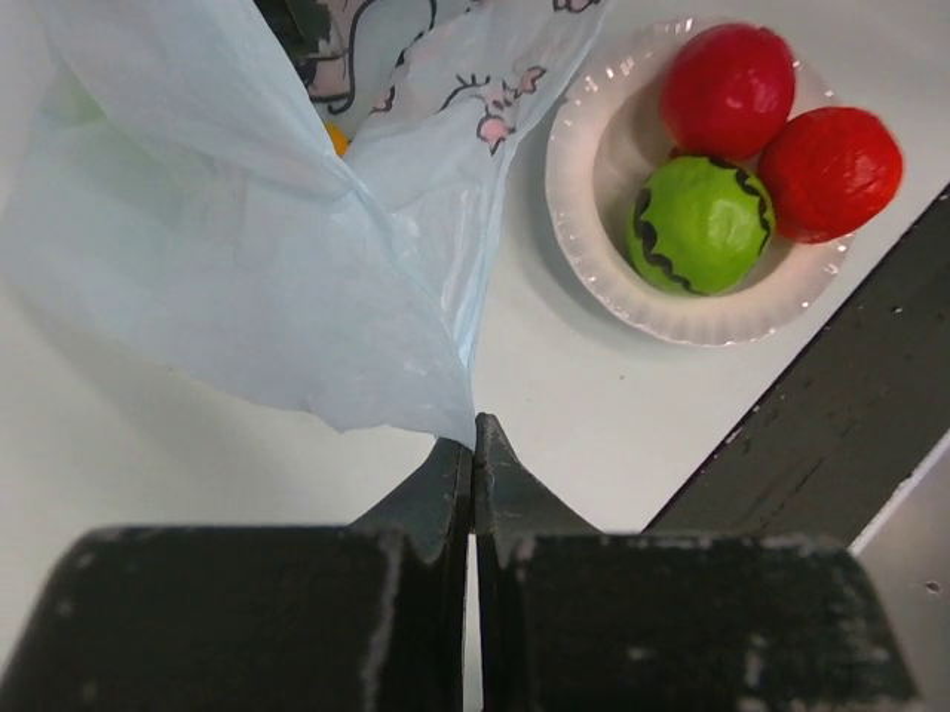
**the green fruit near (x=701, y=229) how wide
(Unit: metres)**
0.074 m

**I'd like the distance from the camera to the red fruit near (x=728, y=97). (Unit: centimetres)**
32.0 cm

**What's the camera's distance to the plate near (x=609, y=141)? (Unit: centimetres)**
37.4 cm

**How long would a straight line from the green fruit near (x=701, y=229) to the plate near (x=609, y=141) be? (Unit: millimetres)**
98 mm

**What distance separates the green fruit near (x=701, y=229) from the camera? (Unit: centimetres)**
31.5 cm

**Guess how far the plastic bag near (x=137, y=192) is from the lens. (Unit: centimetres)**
32.8 cm

